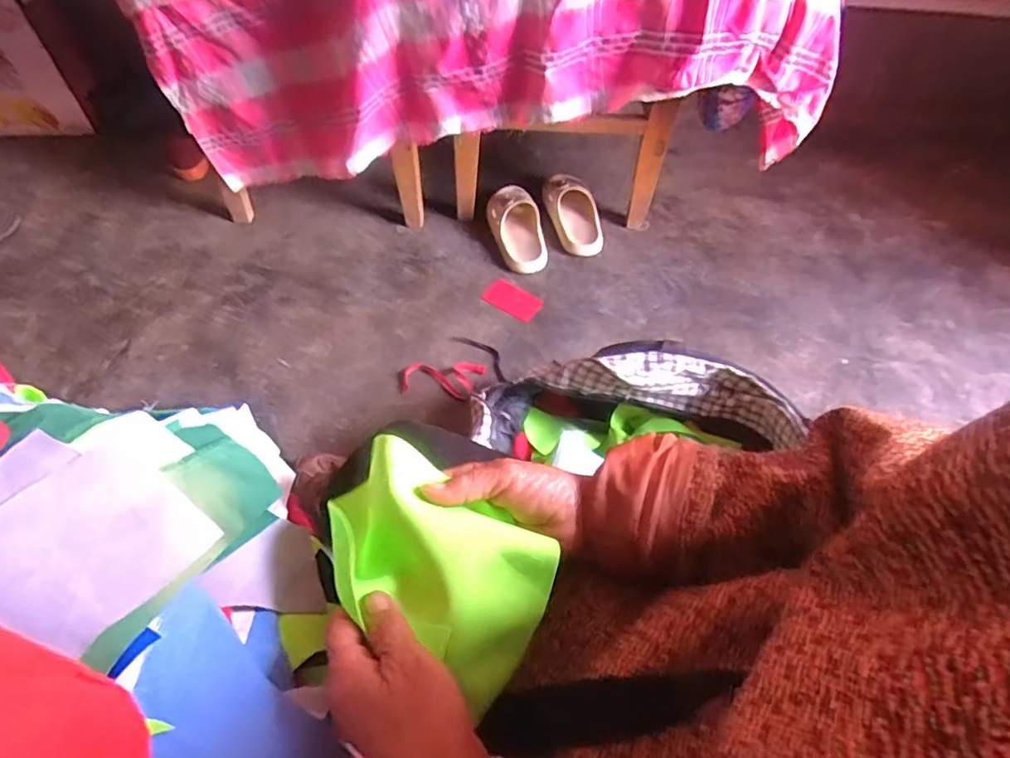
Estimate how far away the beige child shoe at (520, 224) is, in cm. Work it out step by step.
Edge pixels: (505, 186), (534, 273)
True span parallel to the image plane ≈ 18.1 cm
Apparent span = √((534 − 505)² + (273 − 186)²) = 92 px
Focal length ≈ 600 px
Distance from the camera = focal length × true span / apparent span = 600 × 18.1 / 92 = 118.0 cm
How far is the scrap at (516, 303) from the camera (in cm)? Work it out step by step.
Edge pixels: (487, 286), (537, 313)
True span parallel to the image plane ≈ 10.4 cm
Apparent span = √((537 − 487)² + (313 − 286)²) = 57 px
Distance from the camera = focal length × true span / apparent span = 600 × 10.4 / 57 = 109.5 cm
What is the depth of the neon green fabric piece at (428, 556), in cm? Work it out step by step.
Edge pixels: (326, 501), (523, 657)
True span parallel to the image plane ≈ 15.4 cm
Apparent span = √((523 − 326)² + (657 − 501)²) = 251 px
Distance from the camera = focal length × true span / apparent span = 600 × 15.4 / 251 = 36.8 cm
